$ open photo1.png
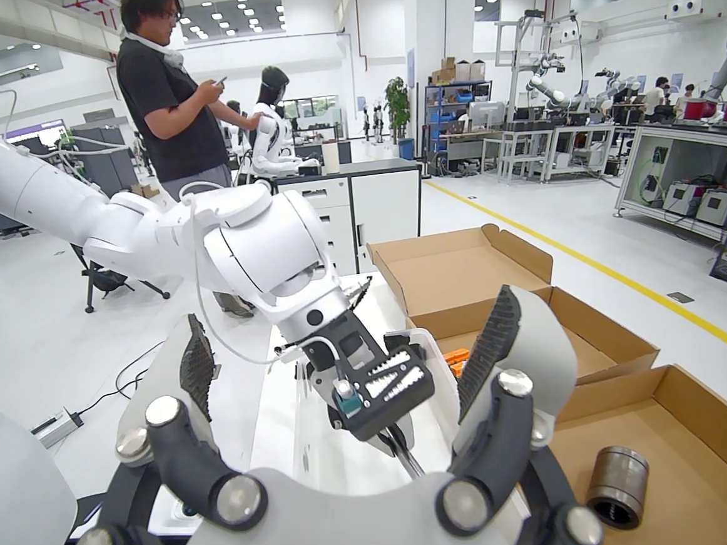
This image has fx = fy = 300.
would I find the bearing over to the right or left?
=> right
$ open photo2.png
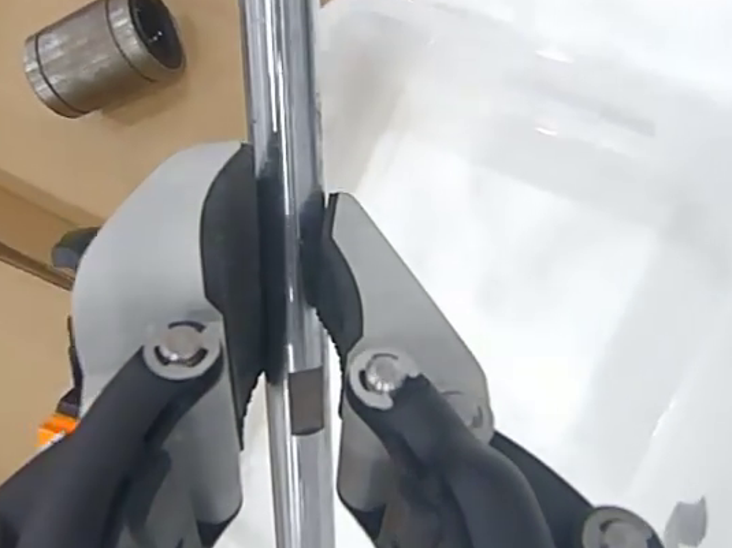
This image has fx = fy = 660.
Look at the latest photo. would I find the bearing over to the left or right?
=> left
